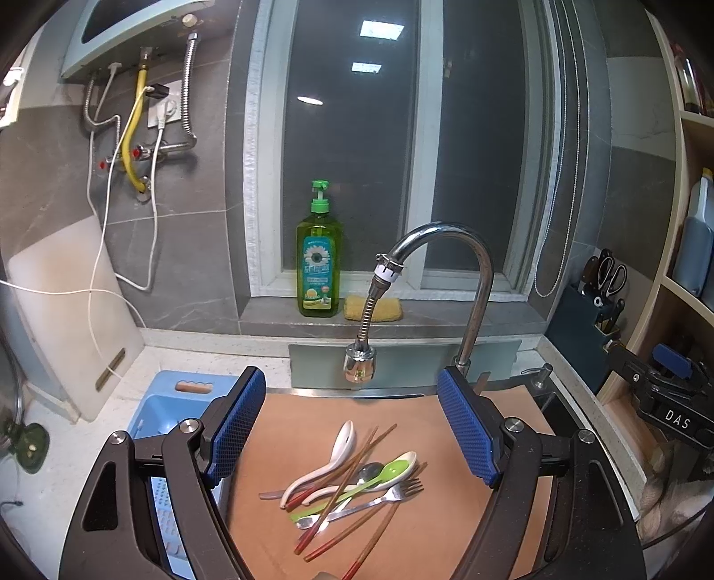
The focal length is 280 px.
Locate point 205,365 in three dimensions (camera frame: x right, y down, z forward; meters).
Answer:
(-0.328, 0.154, 0.538)

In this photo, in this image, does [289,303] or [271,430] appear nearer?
[271,430]

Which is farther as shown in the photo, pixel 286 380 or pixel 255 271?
pixel 255 271

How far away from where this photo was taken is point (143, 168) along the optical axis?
15.14 inches

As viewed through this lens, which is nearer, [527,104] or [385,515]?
[385,515]

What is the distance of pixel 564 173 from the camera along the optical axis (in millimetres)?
503

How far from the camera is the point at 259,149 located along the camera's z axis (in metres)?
0.509

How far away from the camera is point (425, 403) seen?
45.2 centimetres

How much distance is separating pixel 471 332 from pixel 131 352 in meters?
0.742

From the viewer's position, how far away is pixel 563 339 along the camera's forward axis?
1.841 ft

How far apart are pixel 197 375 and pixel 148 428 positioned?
0.137m

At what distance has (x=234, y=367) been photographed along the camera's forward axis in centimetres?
54.8

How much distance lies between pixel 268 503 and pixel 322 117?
2.300ft

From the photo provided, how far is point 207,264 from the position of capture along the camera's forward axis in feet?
1.628

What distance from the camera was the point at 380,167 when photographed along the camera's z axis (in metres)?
0.560

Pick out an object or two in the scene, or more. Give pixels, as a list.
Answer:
- orange mat (446,428)

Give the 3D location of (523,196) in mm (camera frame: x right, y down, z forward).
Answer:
(480, -281, 626)

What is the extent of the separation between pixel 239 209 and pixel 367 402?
0.461 m
